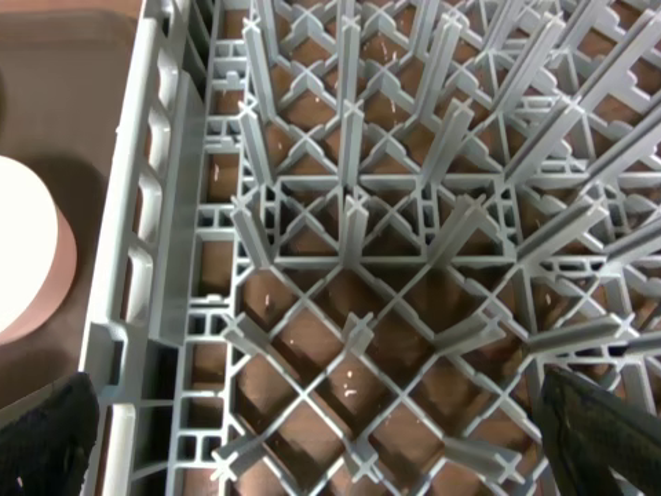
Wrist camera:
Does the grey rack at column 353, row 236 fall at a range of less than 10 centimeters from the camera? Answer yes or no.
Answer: no
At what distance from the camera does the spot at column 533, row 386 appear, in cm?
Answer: Seen from the camera, the spot at column 533, row 386 lies at a depth of 25.9 centimeters.
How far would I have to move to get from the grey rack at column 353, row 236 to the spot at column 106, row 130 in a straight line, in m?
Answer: The grey rack at column 353, row 236 and the spot at column 106, row 130 are 0.211 meters apart.
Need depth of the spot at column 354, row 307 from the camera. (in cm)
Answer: The spot at column 354, row 307 has a depth from the camera of 27.8 centimeters.
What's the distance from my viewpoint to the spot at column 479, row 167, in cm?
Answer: The camera sees the spot at column 479, row 167 at a depth of 29.9 centimeters.
